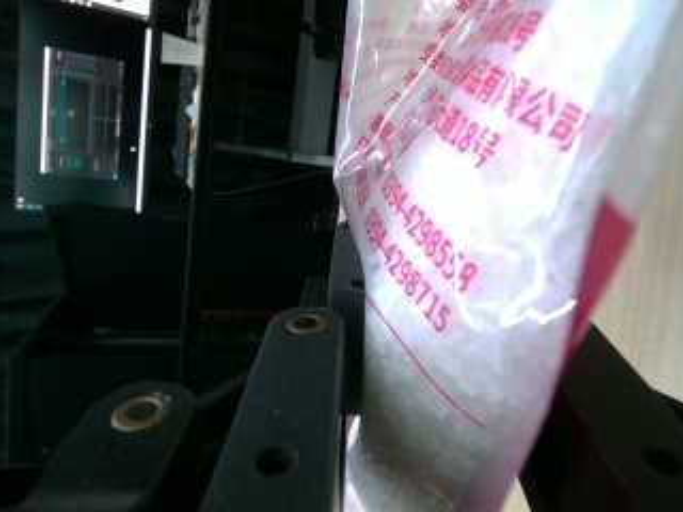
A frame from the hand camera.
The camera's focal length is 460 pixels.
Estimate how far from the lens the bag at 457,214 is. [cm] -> The depth of the bag at 457,214 is 6.3 cm.
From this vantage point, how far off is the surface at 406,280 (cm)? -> From the lens, the surface at 406,280 is about 7.0 cm away.
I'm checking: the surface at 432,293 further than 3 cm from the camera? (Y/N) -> Y
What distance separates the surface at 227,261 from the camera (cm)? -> The estimated depth of the surface at 227,261 from the camera is 162.5 cm.
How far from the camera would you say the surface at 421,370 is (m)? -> The distance between the lens and the surface at 421,370 is 0.068 m.
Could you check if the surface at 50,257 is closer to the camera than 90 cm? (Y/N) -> N
